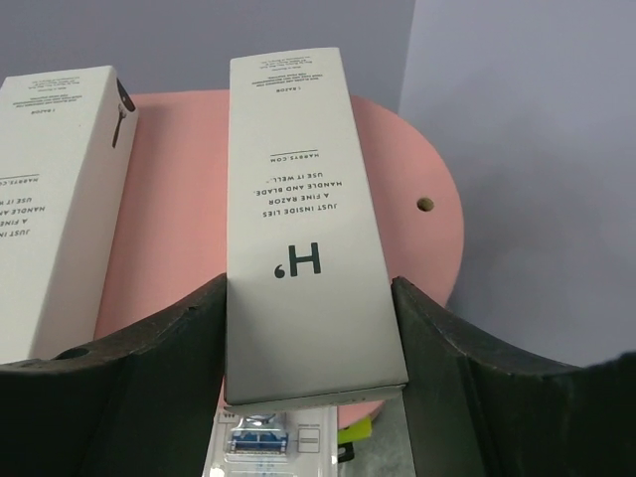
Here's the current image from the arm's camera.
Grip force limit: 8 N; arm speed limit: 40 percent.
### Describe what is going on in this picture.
A dark two-fingered gripper is holding a white razor carton whose printing appears upside down. Behind it is a pink surface with a rounded edge and a small hole, and another white carton is at the left. A clear package is partly visible below, and the background is plain grey.

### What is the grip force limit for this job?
8 N

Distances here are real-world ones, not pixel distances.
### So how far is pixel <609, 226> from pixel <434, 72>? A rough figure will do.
About 24 cm.

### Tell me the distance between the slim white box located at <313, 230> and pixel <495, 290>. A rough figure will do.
About 36 cm.

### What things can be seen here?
Two white cartons, a pink board-like surface with a hole, a clear package, a small yellow-green item and two dark gripper fingers are in view.

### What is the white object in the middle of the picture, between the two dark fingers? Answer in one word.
Box

